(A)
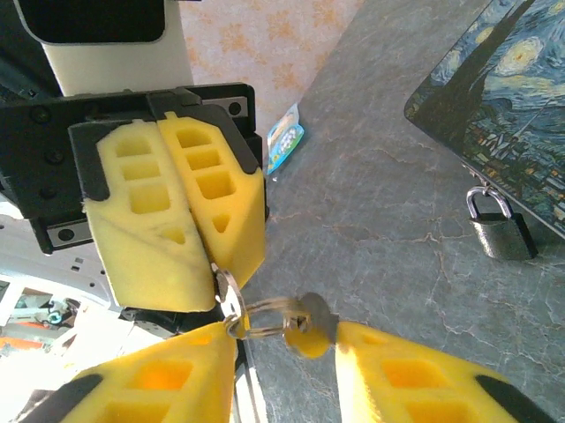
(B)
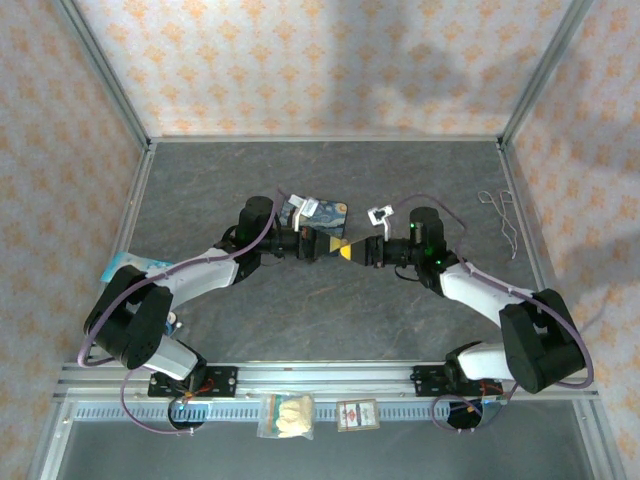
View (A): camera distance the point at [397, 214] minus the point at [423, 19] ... -0.107 m
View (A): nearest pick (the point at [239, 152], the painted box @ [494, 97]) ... the point at [239, 152]
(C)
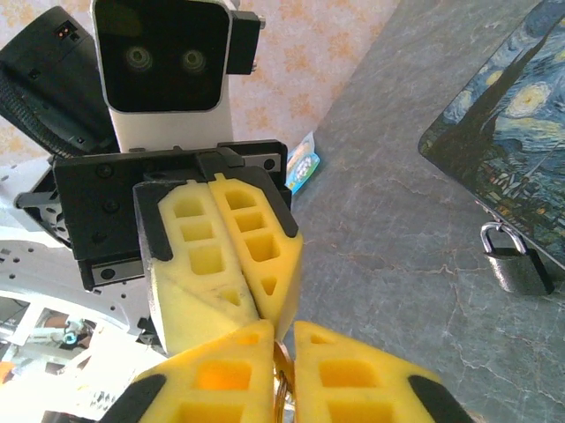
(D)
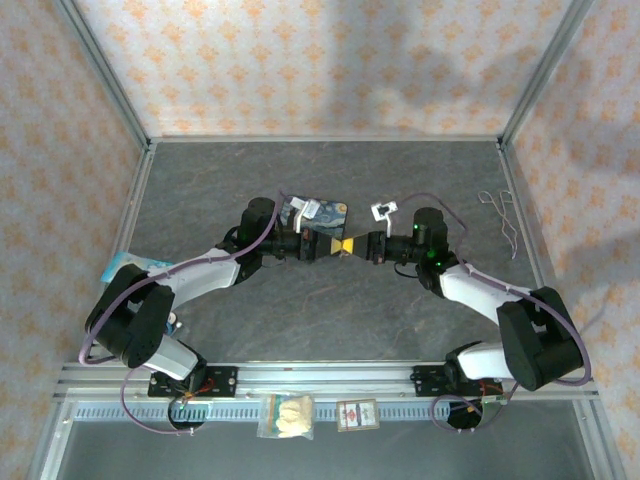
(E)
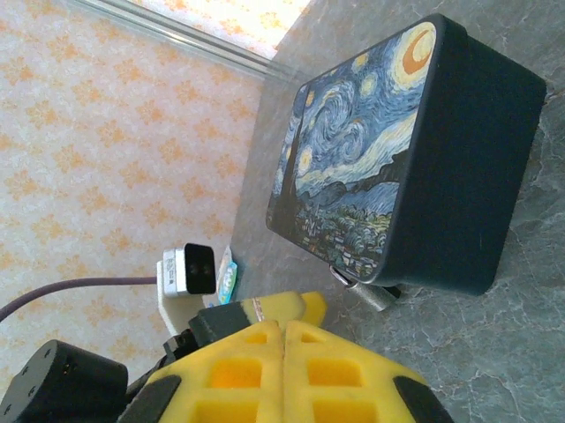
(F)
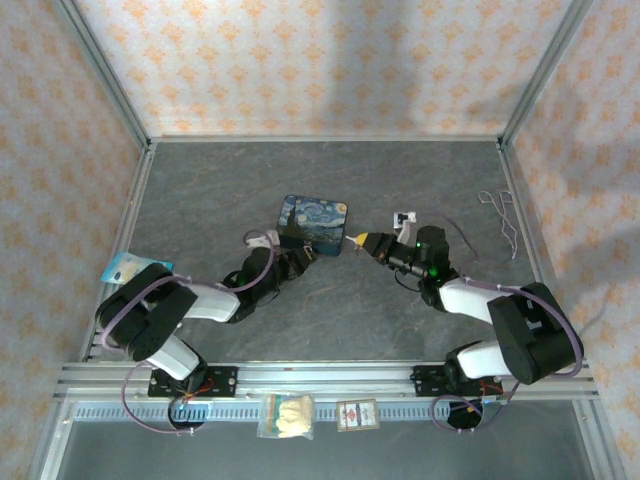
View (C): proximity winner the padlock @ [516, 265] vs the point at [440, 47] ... the padlock @ [516, 265]
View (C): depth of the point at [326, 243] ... 0.449 m
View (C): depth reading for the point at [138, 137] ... 0.142 m
